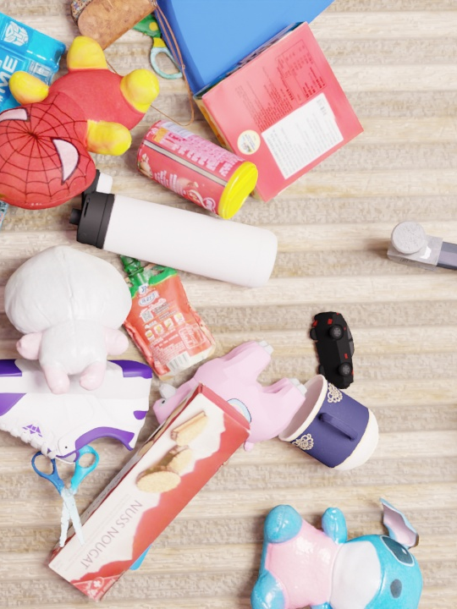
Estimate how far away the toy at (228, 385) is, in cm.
88.3
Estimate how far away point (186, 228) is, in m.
0.846
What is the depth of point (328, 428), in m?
0.824
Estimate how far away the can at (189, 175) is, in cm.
85.9
